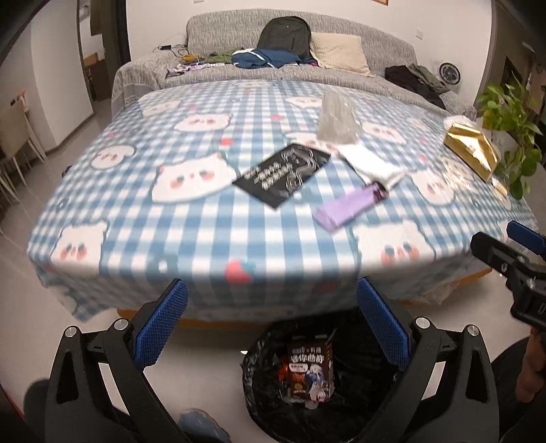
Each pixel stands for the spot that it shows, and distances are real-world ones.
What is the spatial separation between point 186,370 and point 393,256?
590 mm

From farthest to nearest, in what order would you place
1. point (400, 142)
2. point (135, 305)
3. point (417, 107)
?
point (417, 107) > point (400, 142) > point (135, 305)

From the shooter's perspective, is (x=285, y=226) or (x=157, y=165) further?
(x=157, y=165)

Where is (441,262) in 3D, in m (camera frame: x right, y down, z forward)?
(0.201, 0.045, 0.185)

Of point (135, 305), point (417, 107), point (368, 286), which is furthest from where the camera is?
point (417, 107)

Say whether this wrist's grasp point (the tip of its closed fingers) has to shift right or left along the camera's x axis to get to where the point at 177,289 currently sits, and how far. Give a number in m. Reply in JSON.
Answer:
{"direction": "left", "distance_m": 0.048}

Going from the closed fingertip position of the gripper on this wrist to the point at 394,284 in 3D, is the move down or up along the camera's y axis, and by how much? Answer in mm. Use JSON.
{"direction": "down", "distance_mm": 36}

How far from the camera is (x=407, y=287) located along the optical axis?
0.253 meters

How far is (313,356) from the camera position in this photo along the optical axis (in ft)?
1.243

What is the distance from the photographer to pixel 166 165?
9.43 inches

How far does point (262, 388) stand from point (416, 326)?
0.327 meters

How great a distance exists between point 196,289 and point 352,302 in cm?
19.0

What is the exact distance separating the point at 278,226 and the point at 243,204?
4.2cm

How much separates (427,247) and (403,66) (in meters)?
1.774

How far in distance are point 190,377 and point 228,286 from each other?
0.502 meters

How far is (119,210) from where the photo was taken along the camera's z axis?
0.627 ft

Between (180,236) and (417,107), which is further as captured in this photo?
(417,107)

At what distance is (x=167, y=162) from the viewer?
0.803 feet

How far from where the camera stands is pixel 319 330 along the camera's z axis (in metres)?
0.405

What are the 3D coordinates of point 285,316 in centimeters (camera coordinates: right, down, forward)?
(2.0, 12.5, 26.4)

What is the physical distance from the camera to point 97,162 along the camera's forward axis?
0.253 meters

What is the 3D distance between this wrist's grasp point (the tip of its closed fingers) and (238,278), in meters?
0.039

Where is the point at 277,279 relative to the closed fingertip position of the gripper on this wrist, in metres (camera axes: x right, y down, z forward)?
(0.005, 0.010, 0.033)

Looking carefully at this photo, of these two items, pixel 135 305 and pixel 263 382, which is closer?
pixel 135 305

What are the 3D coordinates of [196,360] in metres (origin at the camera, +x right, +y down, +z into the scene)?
(-0.211, 0.385, 0.472)

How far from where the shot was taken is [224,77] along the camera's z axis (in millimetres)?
829

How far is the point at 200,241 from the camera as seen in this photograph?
173 mm
